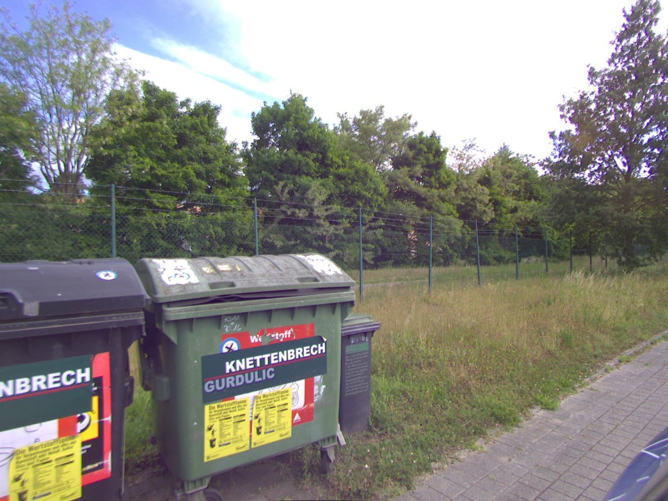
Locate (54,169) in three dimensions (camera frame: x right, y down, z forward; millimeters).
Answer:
(-11351, -3180, 16452)

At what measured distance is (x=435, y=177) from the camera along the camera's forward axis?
3191cm

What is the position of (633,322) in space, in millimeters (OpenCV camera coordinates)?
(5734, 1315, 8133)

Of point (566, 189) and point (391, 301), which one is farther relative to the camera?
point (566, 189)

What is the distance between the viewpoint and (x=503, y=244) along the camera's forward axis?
46.9 m

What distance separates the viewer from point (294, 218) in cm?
2568

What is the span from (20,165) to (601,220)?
26736 mm

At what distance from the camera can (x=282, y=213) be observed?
79.7 ft

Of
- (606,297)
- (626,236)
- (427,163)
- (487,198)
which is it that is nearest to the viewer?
(606,297)

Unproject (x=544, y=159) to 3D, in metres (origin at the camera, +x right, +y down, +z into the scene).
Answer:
(11.76, -4.92, 23.50)

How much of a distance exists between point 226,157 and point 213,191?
1.93 meters

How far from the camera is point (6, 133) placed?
17.4m

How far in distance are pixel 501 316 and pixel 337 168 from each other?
2121 centimetres

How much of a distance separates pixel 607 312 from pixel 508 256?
33318mm

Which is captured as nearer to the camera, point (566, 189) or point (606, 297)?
point (606, 297)

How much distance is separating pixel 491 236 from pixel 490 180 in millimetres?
5022

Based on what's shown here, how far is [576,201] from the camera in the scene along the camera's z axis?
19537 millimetres

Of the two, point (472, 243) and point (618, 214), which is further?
point (472, 243)

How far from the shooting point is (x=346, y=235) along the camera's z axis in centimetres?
2667

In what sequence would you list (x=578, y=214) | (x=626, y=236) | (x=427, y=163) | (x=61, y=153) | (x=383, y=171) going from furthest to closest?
1. (x=427, y=163)
2. (x=383, y=171)
3. (x=626, y=236)
4. (x=578, y=214)
5. (x=61, y=153)

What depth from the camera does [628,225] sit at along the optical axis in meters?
18.2

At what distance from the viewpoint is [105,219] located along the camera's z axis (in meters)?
20.7

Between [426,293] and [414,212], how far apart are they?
646 inches
